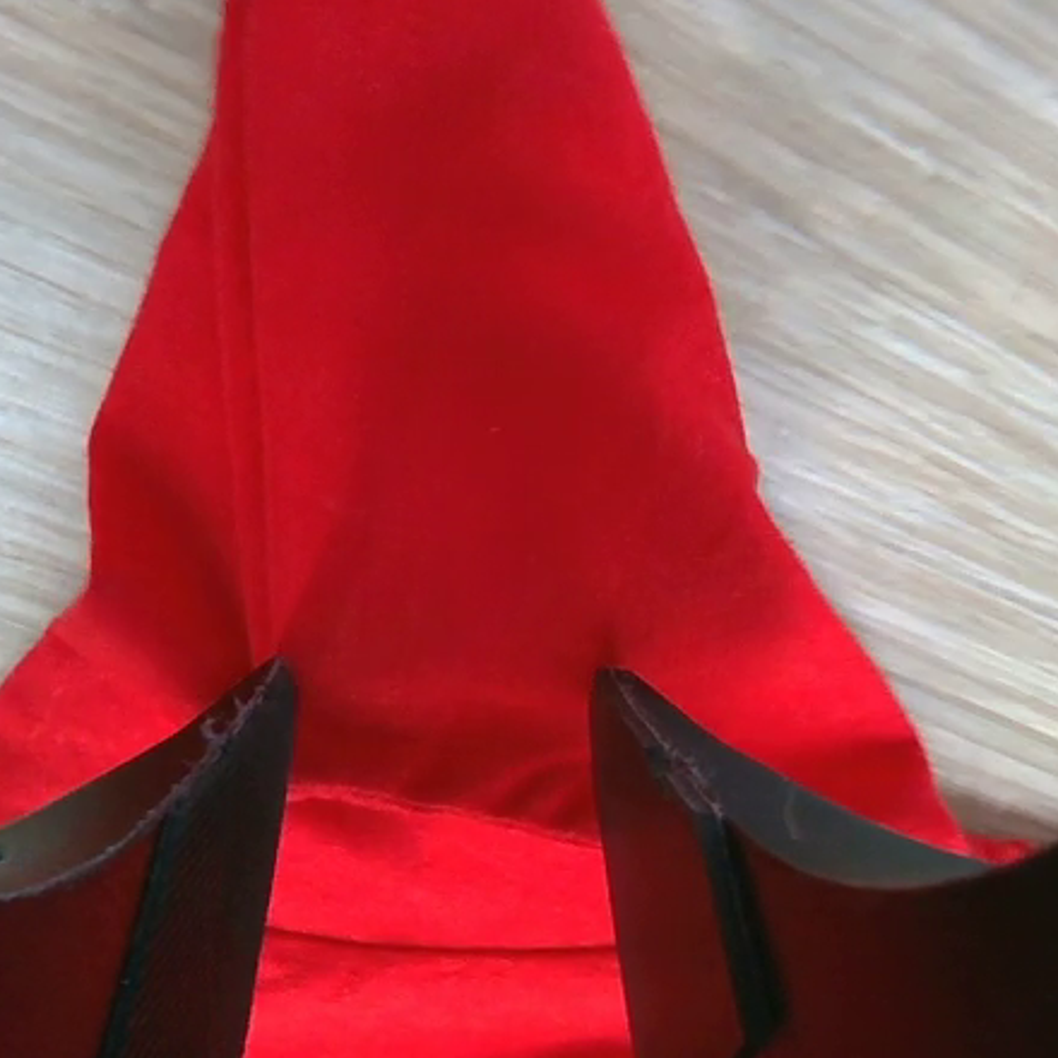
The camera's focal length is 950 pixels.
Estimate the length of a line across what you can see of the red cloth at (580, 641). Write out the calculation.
Physical span ≈ 15.6 cm
Endpoints: (97, 428), (938, 799)
Span in pixels = sqrt((938 - 97)^2 + (799 - 428)^2) = 919 px
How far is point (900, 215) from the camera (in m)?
0.132
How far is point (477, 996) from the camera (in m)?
0.182
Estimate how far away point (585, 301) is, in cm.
13.1
